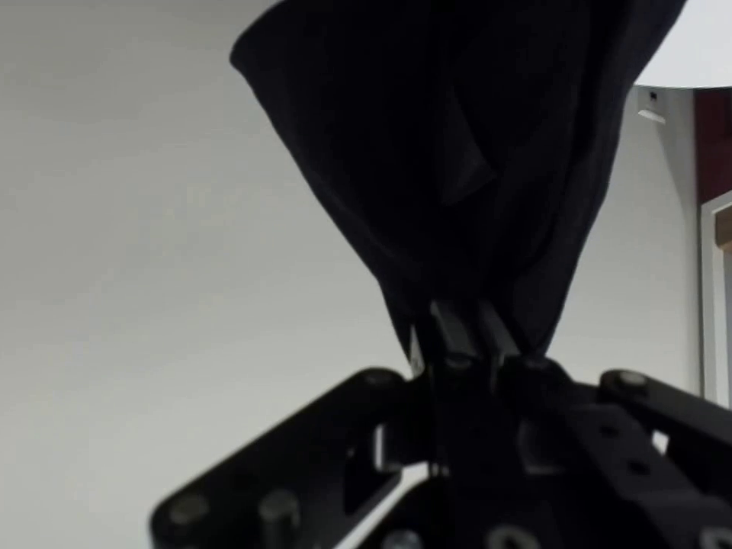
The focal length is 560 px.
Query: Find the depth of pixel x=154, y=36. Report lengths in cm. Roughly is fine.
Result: 96
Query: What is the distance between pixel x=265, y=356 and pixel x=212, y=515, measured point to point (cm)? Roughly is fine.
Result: 83
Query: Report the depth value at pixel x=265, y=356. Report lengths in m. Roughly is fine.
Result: 0.89
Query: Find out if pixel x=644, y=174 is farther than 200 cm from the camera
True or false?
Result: False
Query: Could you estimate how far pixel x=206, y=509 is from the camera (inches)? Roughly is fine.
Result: 3
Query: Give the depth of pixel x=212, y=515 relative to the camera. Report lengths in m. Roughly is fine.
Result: 0.08
